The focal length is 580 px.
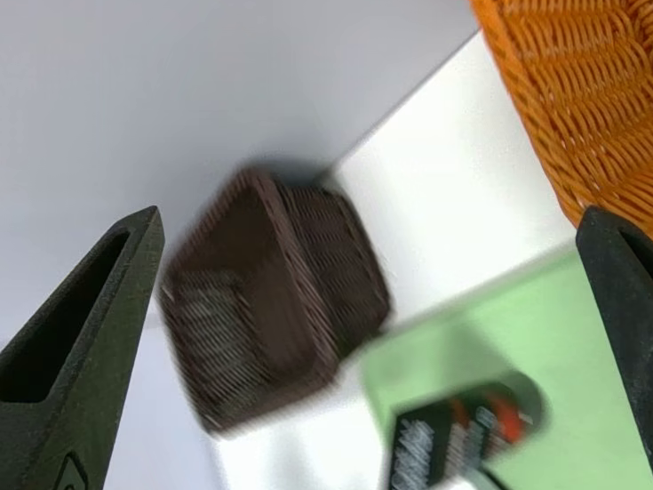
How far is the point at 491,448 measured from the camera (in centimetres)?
37.6

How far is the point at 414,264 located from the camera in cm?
48.3

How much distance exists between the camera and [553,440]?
0.390m

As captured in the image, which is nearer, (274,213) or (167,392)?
(274,213)

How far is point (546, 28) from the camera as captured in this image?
0.305 m

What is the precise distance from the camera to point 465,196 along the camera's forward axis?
0.435m

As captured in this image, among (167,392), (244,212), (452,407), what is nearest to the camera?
(452,407)

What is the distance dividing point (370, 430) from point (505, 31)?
0.382 meters

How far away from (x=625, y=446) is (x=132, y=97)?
1.223 ft

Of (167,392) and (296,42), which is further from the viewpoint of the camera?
(167,392)

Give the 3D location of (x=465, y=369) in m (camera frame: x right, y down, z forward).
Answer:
(0.107, 0.096, 0.445)

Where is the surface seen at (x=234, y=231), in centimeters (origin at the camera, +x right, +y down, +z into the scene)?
(-9.3, -1.3, 58.6)

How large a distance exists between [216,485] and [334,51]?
0.684m

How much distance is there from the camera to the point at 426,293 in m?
0.473

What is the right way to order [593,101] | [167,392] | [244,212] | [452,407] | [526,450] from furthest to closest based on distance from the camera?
[167,392] > [244,212] > [526,450] > [452,407] > [593,101]

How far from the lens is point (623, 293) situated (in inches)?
4.02

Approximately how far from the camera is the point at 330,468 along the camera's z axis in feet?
1.973

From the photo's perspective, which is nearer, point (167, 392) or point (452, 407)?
point (452, 407)

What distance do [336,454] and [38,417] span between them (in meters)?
0.557

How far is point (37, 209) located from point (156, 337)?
470mm

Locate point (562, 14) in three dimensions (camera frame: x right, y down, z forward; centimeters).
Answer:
(12.6, -12.3, 31.1)

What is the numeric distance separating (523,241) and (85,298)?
35.1 centimetres

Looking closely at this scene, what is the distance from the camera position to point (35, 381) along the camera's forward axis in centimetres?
8.2
